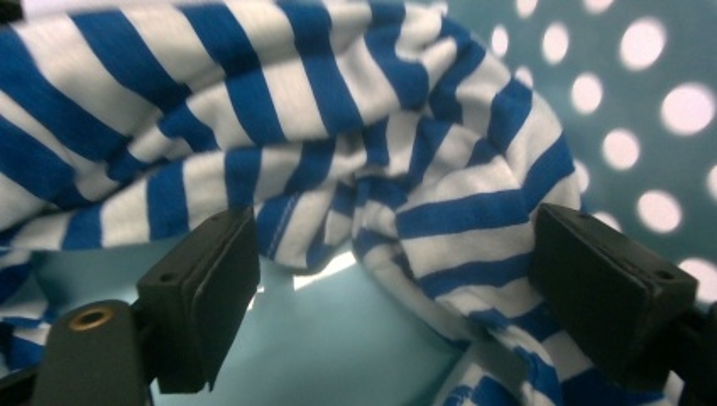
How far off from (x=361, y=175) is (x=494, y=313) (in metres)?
0.05

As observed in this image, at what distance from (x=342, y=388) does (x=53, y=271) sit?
0.304ft

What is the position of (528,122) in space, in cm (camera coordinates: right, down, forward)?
(3.8, -1.8, 8.2)

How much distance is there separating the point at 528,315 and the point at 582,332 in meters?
0.02

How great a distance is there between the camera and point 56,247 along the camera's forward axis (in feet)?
0.26

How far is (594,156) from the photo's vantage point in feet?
0.27

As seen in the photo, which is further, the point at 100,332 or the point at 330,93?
the point at 330,93

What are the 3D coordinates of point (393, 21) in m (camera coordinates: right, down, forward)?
(0.008, -0.041, 0.083)

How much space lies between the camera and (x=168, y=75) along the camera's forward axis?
0.08m

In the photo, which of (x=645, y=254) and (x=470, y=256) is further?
(x=470, y=256)

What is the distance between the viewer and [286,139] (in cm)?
8.8

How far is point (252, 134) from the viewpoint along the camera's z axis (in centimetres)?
9.2

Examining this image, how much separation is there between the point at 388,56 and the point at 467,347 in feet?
0.26

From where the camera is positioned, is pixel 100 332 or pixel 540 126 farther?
pixel 540 126

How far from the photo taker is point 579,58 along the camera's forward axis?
0.09 meters

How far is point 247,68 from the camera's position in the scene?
0.09m

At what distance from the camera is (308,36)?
0.08m

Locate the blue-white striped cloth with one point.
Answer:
[355, 170]
